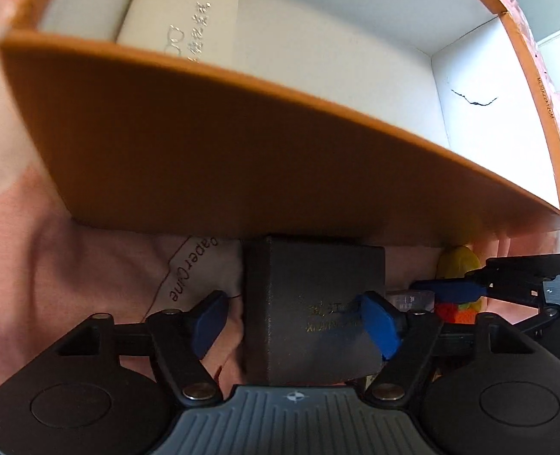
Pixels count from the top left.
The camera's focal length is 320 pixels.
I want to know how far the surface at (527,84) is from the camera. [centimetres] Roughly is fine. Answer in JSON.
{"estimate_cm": 20}

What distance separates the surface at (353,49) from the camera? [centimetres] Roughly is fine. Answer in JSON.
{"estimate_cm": 23}

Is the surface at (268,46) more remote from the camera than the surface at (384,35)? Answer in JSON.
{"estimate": false}

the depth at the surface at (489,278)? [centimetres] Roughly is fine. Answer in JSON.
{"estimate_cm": 21}

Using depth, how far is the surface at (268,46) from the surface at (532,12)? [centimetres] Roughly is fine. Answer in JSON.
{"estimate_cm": 260}

